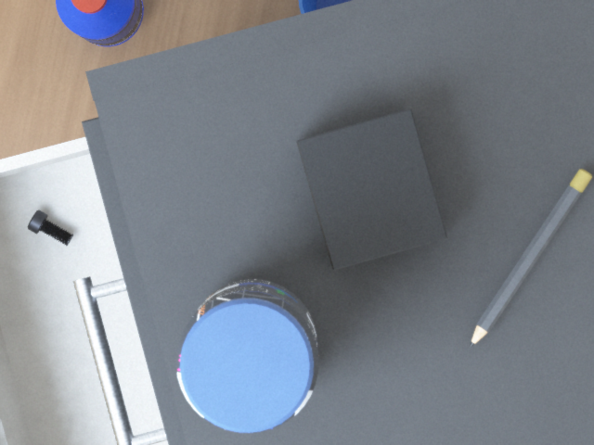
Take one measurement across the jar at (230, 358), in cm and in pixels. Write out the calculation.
Real size ≈ 7.1 cm
Endpoints: (176, 365), (317, 347)
Apparent size = sqrt((317 - 176)^2 + (365 - 347)^2) = 142 px
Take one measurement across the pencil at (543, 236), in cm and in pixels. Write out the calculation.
Real size ≈ 11.5 cm
Endpoints: (471, 346), (586, 172)
Apparent size = sqrt((586 - 471)^2 + (346 - 172)^2) = 209 px
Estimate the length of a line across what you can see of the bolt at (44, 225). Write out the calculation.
Real size ≈ 3.0 cm
Endpoints: (31, 218), (70, 240)
Apparent size = sqrt((70 - 31)^2 + (240 - 218)^2) = 45 px
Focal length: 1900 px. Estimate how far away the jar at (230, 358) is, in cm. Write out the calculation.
Depth = focal length * real size / apparent size = 1900 * 7.1 / 142 = 95.0 cm
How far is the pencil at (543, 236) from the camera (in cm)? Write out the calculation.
Depth = focal length * real size / apparent size = 1900 * 11.5 / 209 = 104.5 cm
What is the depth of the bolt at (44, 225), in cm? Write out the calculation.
Depth = focal length * real size / apparent size = 1900 * 3.0 / 45 = 126.7 cm
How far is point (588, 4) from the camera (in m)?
1.051
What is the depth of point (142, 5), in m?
1.722
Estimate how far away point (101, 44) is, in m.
1.696
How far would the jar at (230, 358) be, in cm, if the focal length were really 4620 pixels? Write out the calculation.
Depth = focal length * real size / apparent size = 4620 * 7.1 / 142 = 231.0 cm
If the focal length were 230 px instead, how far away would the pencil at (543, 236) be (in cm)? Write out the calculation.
Depth = focal length * real size / apparent size = 230 * 11.5 / 209 = 12.7 cm
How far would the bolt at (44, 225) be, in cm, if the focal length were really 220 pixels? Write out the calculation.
Depth = focal length * real size / apparent size = 220 * 3.0 / 45 = 14.7 cm
